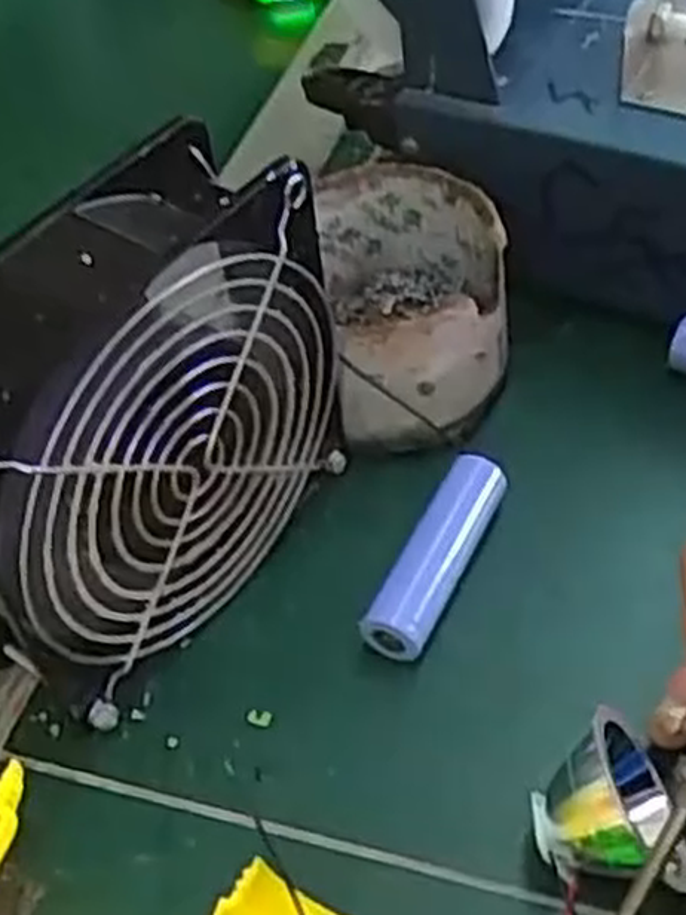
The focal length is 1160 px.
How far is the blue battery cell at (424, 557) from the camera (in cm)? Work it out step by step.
Endpoints: (487, 457), (382, 655)
Real span ≈ 6.5 cm
Apparent span = sqrt((487 - 382)^2 + (655 - 457)^2) = 224 px
Distance from the camera = focal length * real span / apparent span = 1160 * 6.5 / 224 = 33.7 cm
